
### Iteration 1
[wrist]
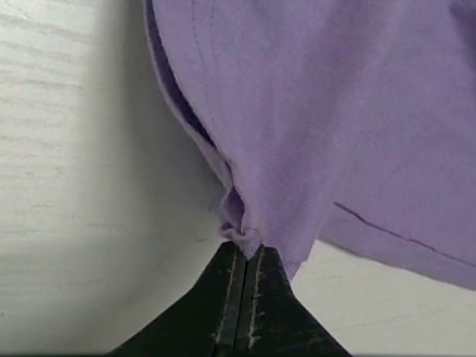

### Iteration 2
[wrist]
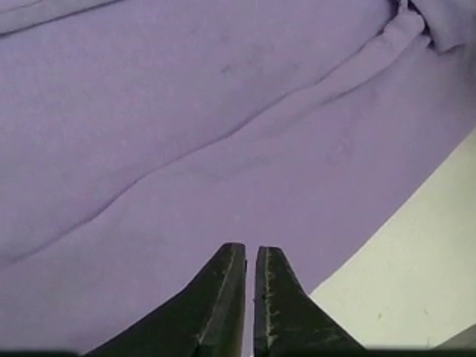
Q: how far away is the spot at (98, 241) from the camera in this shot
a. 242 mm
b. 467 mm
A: a.
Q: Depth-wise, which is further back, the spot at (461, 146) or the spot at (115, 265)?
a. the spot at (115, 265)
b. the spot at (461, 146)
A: b.
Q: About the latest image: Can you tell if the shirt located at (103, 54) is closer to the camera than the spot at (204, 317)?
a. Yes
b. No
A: b.
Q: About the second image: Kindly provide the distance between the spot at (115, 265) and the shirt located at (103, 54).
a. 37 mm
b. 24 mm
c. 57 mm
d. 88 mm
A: d.
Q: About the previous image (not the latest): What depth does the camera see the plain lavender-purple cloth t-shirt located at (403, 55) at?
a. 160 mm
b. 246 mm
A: b.
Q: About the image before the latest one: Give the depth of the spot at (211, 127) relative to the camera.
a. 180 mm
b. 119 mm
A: a.
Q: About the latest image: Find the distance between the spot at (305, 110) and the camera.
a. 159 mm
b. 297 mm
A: b.
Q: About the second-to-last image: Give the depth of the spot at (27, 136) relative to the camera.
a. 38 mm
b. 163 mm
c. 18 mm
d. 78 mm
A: b.
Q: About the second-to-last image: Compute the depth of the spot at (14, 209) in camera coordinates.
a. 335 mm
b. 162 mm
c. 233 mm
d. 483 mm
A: b.
